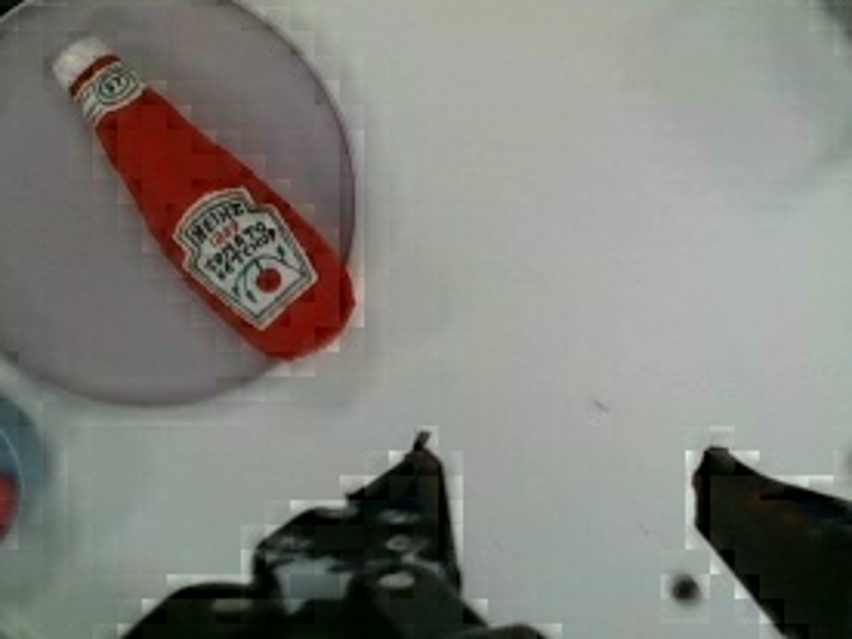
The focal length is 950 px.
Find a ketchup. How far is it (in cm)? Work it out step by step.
Location: (208, 236)
Opposite edges: (55, 61), (332, 338)
Apparent span = √((332 − 55)² + (338 − 61)²) = 392 px
Real span ≈ 21.5 cm
Distance from the camera = focal length × real span ÷ apparent span = 950 × 21.5 ÷ 392 = 52.1 cm
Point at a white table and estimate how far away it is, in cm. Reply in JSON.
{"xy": [649, 267], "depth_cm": 56.5}
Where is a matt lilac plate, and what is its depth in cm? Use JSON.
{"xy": [32, 294], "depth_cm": 54.1}
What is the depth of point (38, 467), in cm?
54.5
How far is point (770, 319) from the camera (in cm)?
56.2
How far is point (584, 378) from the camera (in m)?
0.56
